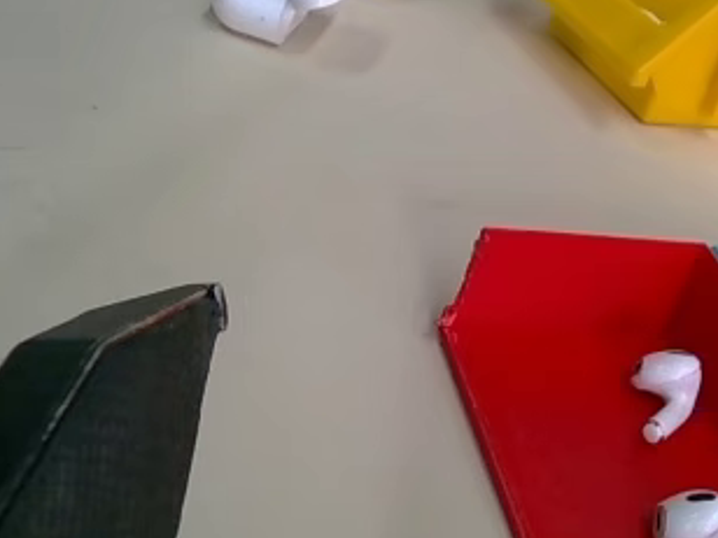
The range from the camera to the point at (155, 185) is 0.289 m.
The point at (395, 243) sits 0.288 m from the camera.
The distance from the camera to the point at (600, 306) comes out to 0.266 m.
Along the camera's viewing axis, the point at (558, 429) is 0.235 m out.
